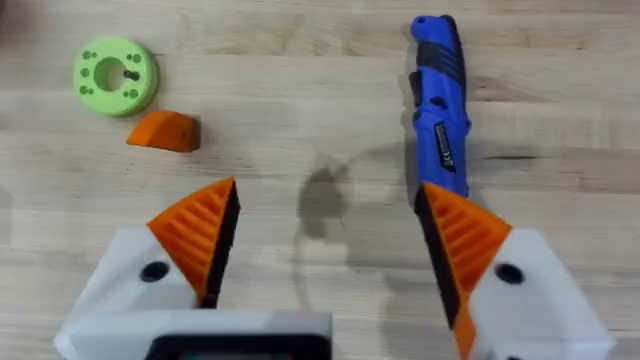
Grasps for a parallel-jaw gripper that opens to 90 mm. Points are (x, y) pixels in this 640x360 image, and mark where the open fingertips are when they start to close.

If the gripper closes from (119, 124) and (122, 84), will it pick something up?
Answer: Yes

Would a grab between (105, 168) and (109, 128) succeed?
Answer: No

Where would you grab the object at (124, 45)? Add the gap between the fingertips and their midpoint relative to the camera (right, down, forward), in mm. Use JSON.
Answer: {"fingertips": [[103, 122], [120, 79]], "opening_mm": 52, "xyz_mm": [-239, -82, 411]}

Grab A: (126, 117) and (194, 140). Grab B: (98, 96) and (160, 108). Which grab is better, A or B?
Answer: A

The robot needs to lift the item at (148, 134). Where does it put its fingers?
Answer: [[153, 166], [167, 95]]

